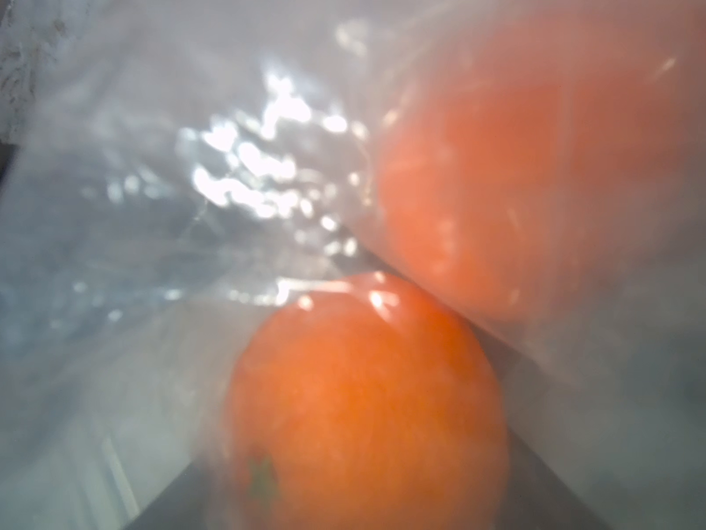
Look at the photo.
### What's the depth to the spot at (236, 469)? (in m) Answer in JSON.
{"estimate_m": 0.082}

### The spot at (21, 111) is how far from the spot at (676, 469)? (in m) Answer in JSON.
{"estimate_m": 0.442}

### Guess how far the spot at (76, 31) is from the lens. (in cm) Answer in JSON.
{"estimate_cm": 23.4}

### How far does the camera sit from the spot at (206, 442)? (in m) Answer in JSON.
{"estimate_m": 0.142}

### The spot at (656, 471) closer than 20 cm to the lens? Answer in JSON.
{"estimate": true}

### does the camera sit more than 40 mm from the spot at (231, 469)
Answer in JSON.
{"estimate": true}

